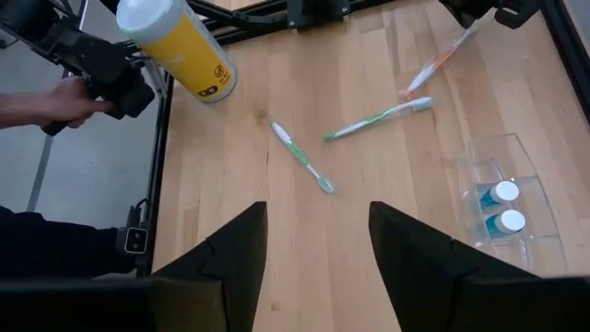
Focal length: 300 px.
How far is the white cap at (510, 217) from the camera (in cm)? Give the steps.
Physical size: about 2.5 cm
Edge pixels: (510, 209), (510, 232)
Size in pixels = 232 - 209 = 23 px
Distance from the camera = focal length * physical size / size in pixels = 300 * 2.5 / 23 = 32.6 cm
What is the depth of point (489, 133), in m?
0.448
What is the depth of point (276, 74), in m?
0.604
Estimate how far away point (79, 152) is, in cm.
192.2
